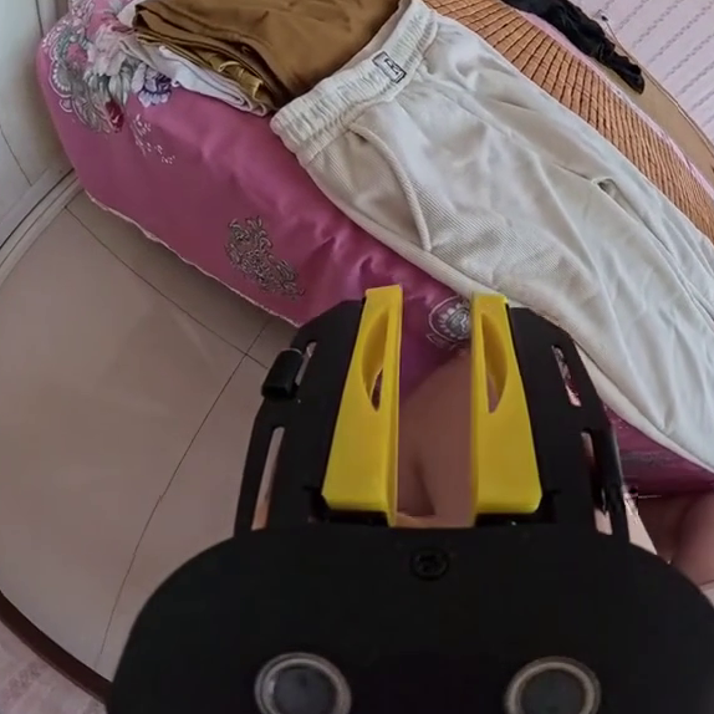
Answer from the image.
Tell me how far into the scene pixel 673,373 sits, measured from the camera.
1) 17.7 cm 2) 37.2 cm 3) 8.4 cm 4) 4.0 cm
2
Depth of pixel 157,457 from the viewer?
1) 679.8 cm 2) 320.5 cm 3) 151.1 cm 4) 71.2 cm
4
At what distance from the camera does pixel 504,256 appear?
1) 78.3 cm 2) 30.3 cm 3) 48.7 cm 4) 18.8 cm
2
